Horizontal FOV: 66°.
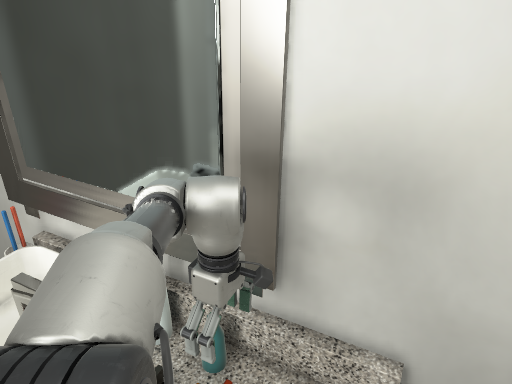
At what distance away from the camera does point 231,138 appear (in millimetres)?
734

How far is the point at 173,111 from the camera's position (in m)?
0.755

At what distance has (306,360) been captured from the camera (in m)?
0.843

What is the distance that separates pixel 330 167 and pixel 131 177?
45.5 centimetres

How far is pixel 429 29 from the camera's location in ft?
1.735

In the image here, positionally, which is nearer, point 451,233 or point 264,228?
point 451,233

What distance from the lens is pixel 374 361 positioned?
78.4 centimetres

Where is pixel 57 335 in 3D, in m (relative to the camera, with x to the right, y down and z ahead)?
(-0.108, 0.078, 0.216)

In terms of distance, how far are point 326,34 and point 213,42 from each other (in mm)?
189

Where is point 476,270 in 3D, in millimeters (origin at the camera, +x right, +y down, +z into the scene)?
(355, 126, 637)

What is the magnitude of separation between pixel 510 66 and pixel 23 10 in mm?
893

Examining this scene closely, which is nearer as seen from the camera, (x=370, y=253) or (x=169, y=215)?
(x=169, y=215)

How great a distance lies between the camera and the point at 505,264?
61.2cm

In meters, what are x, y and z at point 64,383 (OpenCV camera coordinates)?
(-0.090, 0.090, 0.186)

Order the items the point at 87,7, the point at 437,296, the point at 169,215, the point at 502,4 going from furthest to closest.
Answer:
the point at 87,7, the point at 437,296, the point at 502,4, the point at 169,215

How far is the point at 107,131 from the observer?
0.857m

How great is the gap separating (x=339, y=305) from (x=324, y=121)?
1.235 feet

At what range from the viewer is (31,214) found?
1.167 m

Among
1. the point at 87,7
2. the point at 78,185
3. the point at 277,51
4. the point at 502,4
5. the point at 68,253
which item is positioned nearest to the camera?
the point at 68,253

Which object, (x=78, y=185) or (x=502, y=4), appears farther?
(x=78, y=185)

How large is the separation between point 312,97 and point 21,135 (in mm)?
775

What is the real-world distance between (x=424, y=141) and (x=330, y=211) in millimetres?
202

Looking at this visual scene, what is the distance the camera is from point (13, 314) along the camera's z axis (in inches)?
39.41
